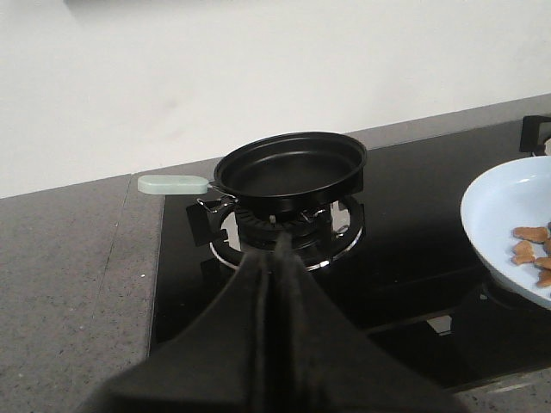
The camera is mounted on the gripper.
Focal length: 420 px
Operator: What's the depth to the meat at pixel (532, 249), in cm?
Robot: 36.4 cm
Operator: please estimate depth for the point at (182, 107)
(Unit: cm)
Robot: 68.3 cm
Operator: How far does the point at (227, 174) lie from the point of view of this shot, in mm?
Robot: 481 mm
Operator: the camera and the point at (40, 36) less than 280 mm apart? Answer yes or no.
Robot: no
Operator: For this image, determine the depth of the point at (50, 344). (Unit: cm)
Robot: 38.3 cm
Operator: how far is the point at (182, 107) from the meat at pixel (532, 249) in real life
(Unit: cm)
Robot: 52.2 cm
